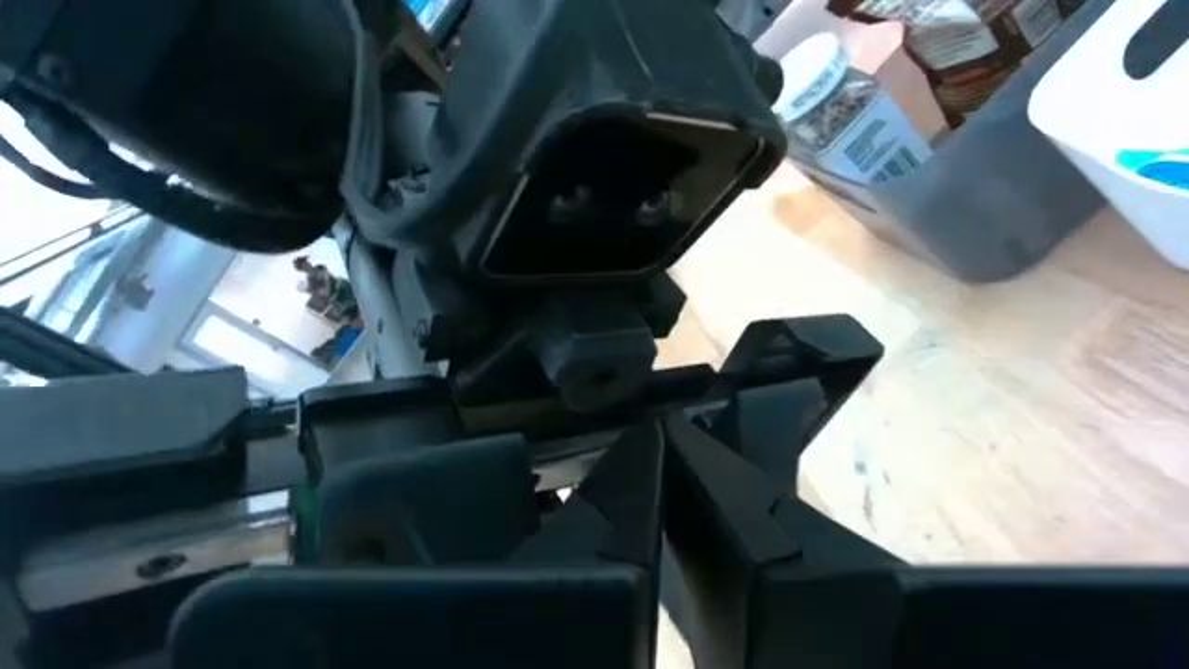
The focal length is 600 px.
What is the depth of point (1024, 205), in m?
0.243
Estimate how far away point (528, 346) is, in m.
0.124
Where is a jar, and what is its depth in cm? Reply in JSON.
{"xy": [851, 136], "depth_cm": 29.1}
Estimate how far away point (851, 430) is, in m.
0.285
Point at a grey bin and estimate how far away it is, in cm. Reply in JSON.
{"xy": [979, 212], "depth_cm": 24.9}
